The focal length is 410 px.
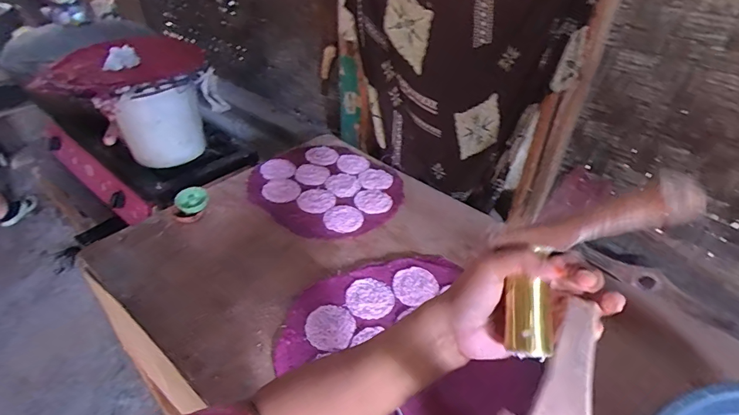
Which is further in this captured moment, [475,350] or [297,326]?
[297,326]

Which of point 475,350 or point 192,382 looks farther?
point 192,382

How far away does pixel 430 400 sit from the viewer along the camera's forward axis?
0.59m

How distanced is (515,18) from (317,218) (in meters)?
0.54

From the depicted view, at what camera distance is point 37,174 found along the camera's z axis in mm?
1461

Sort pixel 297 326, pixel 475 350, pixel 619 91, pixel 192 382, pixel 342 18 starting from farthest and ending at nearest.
1. pixel 342 18
2. pixel 619 91
3. pixel 297 326
4. pixel 192 382
5. pixel 475 350

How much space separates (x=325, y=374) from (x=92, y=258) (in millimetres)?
641

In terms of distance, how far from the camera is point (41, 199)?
2.31m

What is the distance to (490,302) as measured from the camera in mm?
319

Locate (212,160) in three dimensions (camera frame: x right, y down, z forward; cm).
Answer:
(-45.2, -13.6, 117.7)

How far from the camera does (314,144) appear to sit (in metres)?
1.10

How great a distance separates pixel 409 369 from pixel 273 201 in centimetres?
64.4

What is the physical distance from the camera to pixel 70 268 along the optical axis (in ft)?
6.59

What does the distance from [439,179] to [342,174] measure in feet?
0.77

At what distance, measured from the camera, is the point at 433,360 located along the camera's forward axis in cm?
33.9

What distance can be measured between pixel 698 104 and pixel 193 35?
175.7cm

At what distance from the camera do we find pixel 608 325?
766 mm

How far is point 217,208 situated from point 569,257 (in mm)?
749

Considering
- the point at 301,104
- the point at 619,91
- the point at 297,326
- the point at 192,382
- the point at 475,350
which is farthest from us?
the point at 301,104

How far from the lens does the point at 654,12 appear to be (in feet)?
2.26

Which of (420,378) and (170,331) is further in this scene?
(170,331)

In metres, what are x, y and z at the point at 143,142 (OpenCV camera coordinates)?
(-0.575, -0.167, 1.042)

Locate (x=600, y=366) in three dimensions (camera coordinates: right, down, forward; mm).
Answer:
(348, 240, 615)
